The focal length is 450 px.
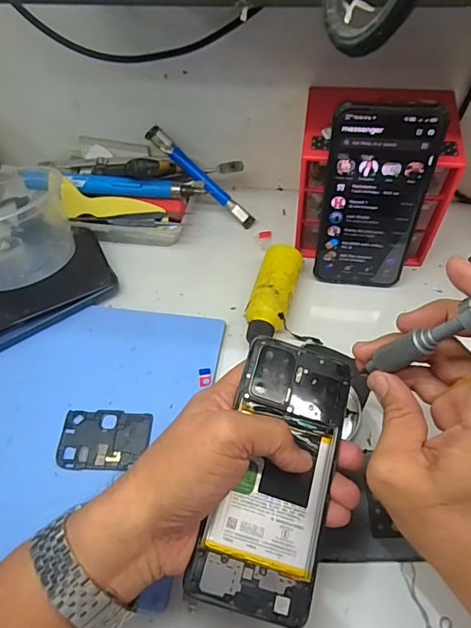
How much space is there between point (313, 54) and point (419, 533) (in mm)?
373

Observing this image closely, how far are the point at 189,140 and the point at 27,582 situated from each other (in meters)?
0.402

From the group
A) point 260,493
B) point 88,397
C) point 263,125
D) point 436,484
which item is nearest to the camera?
point 436,484

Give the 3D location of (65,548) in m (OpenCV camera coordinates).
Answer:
(-0.087, 0.120, 0.228)

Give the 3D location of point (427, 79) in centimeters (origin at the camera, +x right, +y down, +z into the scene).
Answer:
(16.8, -20.6, 39.1)

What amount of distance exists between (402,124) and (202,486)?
0.271m

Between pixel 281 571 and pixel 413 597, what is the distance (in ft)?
0.325

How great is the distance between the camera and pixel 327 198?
36.1 cm

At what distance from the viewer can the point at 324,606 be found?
0.931 ft

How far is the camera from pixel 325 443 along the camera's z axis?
0.285 metres

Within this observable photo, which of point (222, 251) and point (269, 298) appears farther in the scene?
point (222, 251)

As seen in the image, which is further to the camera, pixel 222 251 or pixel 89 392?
pixel 222 251

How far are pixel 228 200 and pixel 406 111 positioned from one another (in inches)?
7.92

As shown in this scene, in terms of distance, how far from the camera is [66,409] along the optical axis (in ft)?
1.168

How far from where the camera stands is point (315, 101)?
390 millimetres

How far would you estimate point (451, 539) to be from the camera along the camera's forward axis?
0.205 meters

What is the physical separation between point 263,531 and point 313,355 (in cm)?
11.5

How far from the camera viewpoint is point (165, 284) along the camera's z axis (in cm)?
43.5

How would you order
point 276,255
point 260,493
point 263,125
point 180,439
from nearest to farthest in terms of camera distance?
point 180,439 < point 260,493 < point 276,255 < point 263,125

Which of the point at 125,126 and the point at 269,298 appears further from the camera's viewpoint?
the point at 125,126

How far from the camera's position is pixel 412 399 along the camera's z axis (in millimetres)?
252

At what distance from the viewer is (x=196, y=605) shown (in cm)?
28.7

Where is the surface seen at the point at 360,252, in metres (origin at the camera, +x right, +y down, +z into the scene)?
(0.112, -0.055, 0.397)
